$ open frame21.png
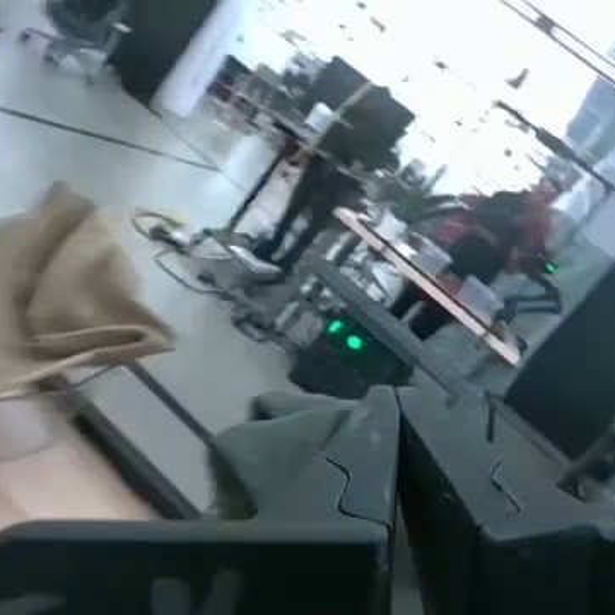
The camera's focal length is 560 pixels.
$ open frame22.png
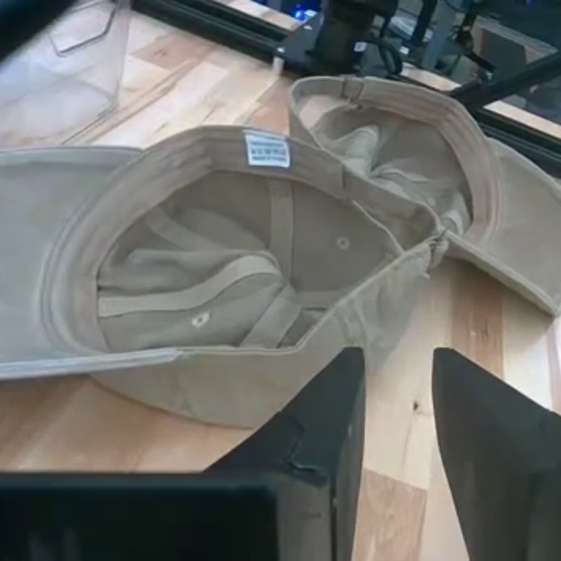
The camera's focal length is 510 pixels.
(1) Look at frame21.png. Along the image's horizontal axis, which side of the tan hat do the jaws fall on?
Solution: right
